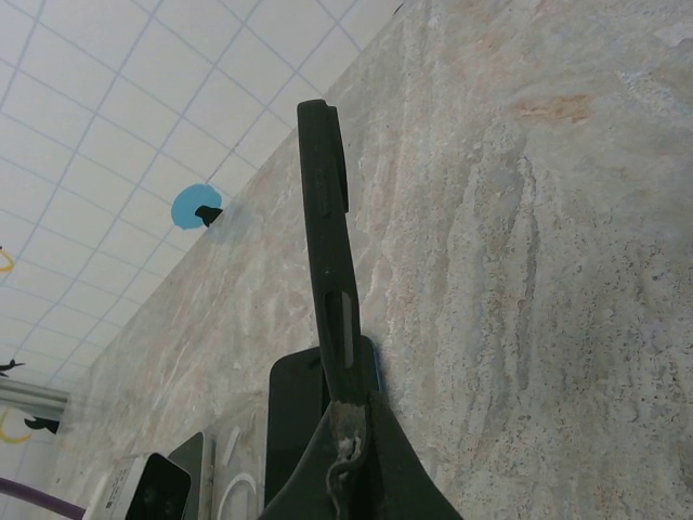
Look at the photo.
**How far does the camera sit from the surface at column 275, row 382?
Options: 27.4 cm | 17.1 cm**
27.4 cm

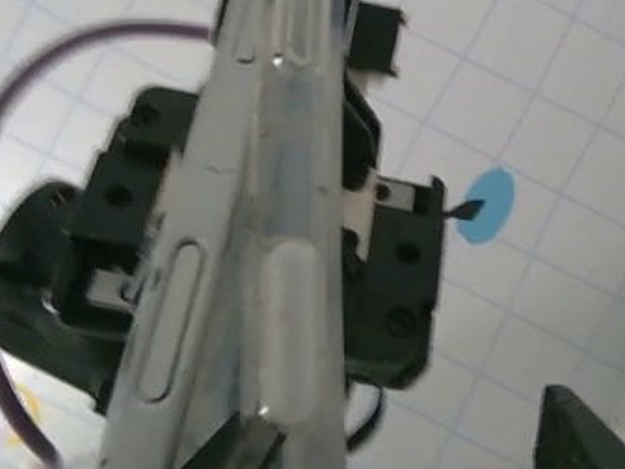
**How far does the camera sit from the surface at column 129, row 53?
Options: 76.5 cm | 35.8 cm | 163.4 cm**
76.5 cm

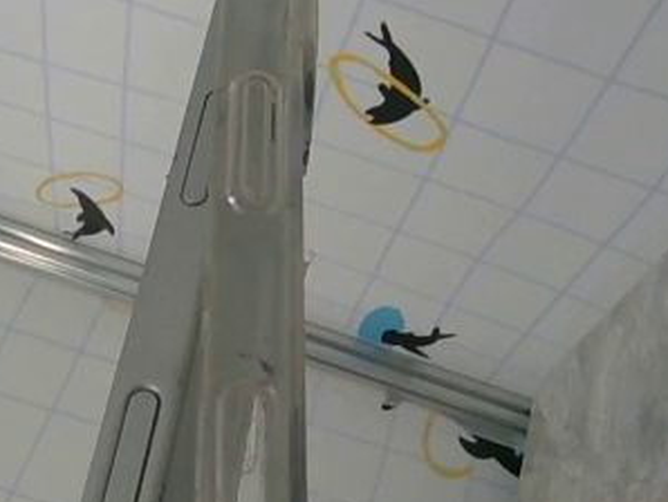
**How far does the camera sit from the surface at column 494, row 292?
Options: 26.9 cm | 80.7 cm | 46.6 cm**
80.7 cm

